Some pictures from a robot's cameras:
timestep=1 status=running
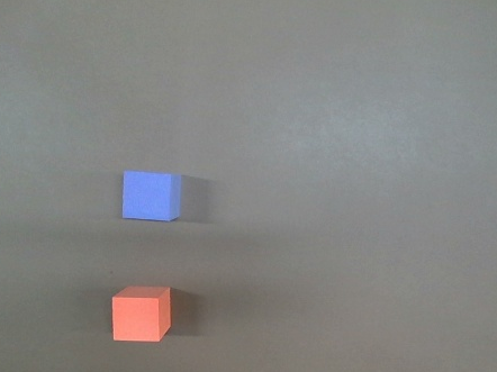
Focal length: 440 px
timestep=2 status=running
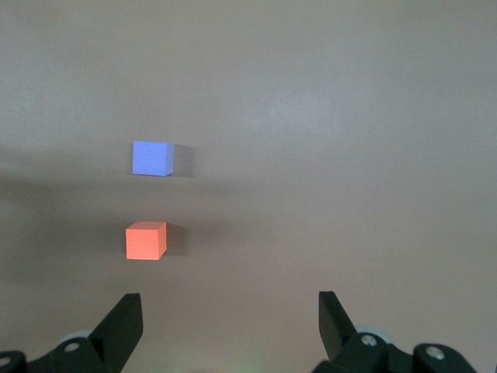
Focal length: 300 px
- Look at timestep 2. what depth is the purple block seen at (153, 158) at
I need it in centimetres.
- ~54.7 cm
